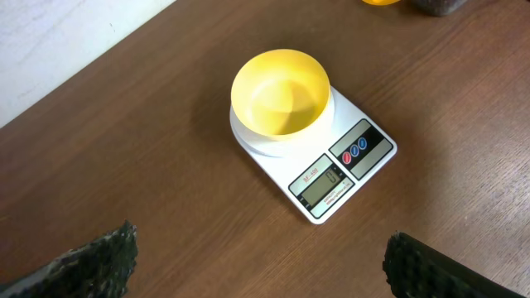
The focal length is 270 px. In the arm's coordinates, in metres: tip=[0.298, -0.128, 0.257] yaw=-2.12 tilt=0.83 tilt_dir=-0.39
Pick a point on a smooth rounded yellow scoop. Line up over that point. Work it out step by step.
Smooth rounded yellow scoop: at (280, 87)
Going straight down, the gripper lands at: (297, 250)
Gap right in the picture: about -0.015 m
Gap up in the picture: about 0.211 m
Picture right, in the arm's axes = (cos(yaw), sin(yaw)) = (cos(-2.12), sin(-2.12)) = (-0.522, -0.853)
Picture up, in the arm's axes = (-sin(yaw), cos(yaw)) = (0.853, -0.522)
Move = gap right * picture right + gap up * picture up = -0.015 * (-0.522, -0.853) + 0.211 * (0.853, -0.522) = (0.188, -0.097) m
Target = tip + move = (0.298, -0.128) + (0.188, -0.097) = (0.486, -0.225) m
Length of the move = sqrt(0.188^2 + (-0.097)^2) = 0.212 m
Lined up to begin with (within 0.02 m)? 0.212 >= 0.02, so no
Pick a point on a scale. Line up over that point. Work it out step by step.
Scale: at (319, 165)
Going straight down, the gripper lands at: (297, 250)
Gap right in the picture: about 0.032 m
Gap up in the picture: about 0.103 m
Picture right, in the arm's axes = (cos(yaw), sin(yaw)) = (cos(-2.12), sin(-2.12)) = (-0.522, -0.853)
Picture up, in the arm's axes = (-sin(yaw), cos(yaw)) = (0.853, -0.522)
Move = gap right * picture right + gap up * picture up = 0.032 * (-0.522, -0.853) + 0.103 * (0.853, -0.522) = (0.071, -0.081) m
Target = tip + move = (0.298, -0.128) + (0.071, -0.081) = (0.369, -0.209) m
Length of the move = sqrt(0.071^2 + (-0.081)^2) = 0.108 m
Lined up to begin with (within 0.02 m)? 0.108 >= 0.02, so no
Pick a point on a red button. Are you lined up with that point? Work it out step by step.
Red button: at (346, 156)
Going straight down, the gripper lands at: (297, 250)
Gap right in the picture: about 0.068 m
Gap up in the picture: about 0.115 m
Picture right, in the arm's axes = (cos(yaw), sin(yaw)) = (cos(-2.12), sin(-2.12)) = (-0.522, -0.853)
Picture up, in the arm's axes = (-sin(yaw), cos(yaw)) = (0.853, -0.522)
Move = gap right * picture right + gap up * picture up = 0.068 * (-0.522, -0.853) + 0.115 * (0.853, -0.522) = (0.063, -0.118) m
Target = tip + move = (0.298, -0.128) + (0.063, -0.118) = (0.361, -0.246) m
Length of the move = sqrt(0.063^2 + (-0.118)^2) = 0.134 m
Lined up (within 0.02 m)? 0.134 >= 0.02, so no
